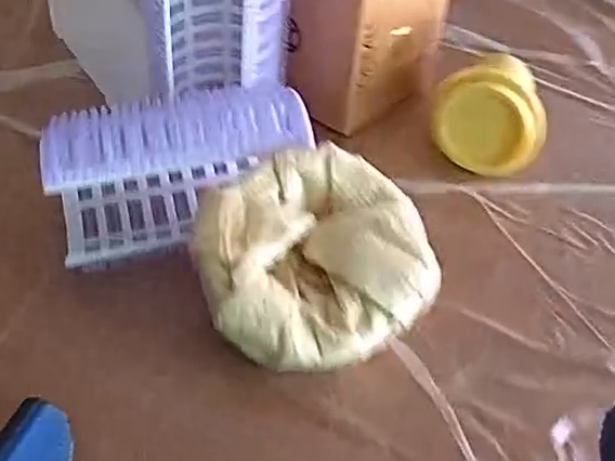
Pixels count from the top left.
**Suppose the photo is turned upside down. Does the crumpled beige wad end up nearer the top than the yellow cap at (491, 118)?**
Yes

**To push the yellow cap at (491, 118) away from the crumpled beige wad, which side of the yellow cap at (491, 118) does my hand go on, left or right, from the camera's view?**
Left

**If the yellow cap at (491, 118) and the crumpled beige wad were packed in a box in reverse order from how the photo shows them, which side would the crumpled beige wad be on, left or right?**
Right

